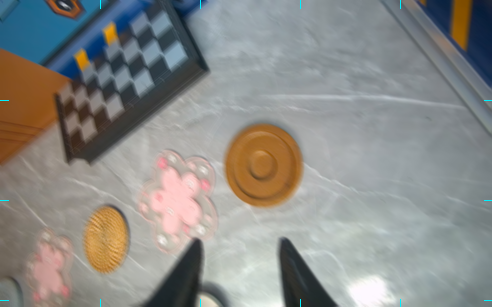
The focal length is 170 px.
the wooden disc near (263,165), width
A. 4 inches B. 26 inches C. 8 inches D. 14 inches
A
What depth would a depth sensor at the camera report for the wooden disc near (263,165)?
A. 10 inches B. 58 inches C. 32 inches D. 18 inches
A
